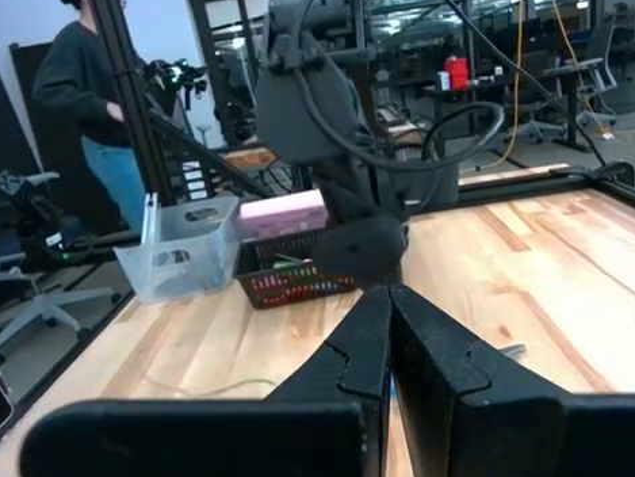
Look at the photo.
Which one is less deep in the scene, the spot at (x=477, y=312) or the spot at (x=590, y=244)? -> The spot at (x=477, y=312) is closer to the camera.
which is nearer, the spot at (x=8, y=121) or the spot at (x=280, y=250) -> The closer one is the spot at (x=280, y=250).
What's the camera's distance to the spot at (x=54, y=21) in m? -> 3.49 m.
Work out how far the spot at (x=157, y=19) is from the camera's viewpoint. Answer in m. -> Its depth is about 3.61 m.
